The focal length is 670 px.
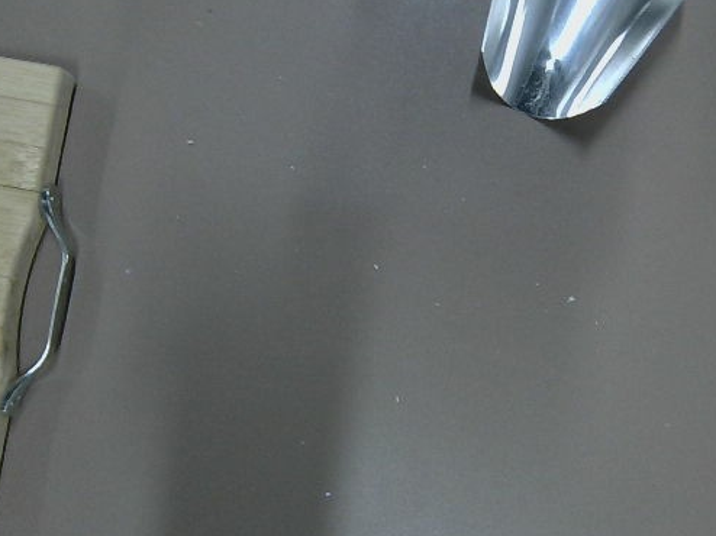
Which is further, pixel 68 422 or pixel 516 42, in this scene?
pixel 68 422

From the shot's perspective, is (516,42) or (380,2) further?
(380,2)

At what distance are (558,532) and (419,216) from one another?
17.8 centimetres

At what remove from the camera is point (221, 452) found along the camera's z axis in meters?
0.354

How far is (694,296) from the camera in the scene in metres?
0.341

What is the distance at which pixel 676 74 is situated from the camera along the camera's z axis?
346 millimetres

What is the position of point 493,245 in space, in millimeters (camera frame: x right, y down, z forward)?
(71, -12, 349)

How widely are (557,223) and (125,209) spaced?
8.98 inches

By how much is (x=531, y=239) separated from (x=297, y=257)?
12.3 cm

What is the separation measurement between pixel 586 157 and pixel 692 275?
83 millimetres

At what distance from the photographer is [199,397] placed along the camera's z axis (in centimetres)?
35.6

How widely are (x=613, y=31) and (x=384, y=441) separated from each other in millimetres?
238

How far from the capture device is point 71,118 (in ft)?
1.200

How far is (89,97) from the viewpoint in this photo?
1.201ft

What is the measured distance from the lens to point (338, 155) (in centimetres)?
35.6

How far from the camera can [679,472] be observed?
0.338 m

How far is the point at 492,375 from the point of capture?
346 millimetres

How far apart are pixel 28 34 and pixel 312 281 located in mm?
204

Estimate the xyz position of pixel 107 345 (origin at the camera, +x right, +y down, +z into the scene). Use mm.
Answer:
(-130, 41, 360)

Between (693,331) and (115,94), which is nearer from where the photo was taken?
(693,331)

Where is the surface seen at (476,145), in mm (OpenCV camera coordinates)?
(63, -65, 351)
